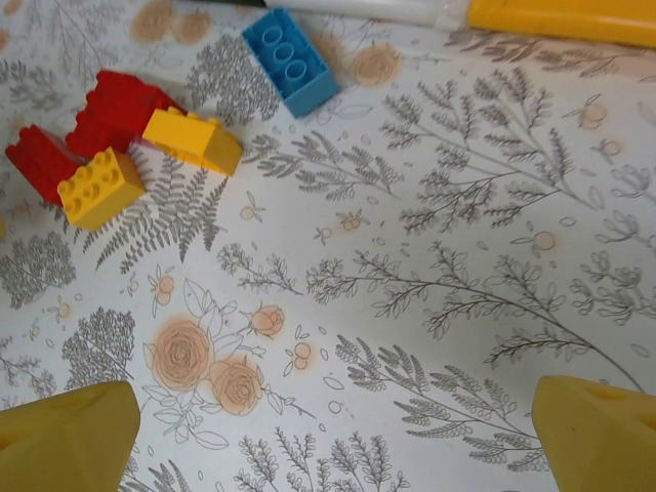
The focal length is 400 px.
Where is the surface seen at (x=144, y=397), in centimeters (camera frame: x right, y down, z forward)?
(-10.9, 8.8, 23.0)

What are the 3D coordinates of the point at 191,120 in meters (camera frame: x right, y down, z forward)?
(-0.080, -0.072, 0.228)

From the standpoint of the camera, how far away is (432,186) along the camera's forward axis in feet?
0.689

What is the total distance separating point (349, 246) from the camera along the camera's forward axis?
0.708 feet

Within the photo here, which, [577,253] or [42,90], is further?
[42,90]

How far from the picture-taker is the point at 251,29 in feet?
0.793

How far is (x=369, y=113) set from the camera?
231 millimetres

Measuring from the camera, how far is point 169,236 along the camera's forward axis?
0.252 m

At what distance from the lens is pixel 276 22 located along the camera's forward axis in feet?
0.801

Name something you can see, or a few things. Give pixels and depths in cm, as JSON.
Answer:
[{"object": "loose blue lego", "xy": [289, 60], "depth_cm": 23.0}]

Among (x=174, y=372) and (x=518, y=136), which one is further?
(x=174, y=372)

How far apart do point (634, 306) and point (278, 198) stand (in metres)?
0.183

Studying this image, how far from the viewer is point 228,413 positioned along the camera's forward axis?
0.699 feet

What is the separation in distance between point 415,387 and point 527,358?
52mm

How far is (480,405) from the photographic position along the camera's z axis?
179 millimetres

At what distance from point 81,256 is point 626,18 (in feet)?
1.078

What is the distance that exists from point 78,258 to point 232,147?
135 millimetres

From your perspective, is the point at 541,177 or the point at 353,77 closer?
the point at 541,177
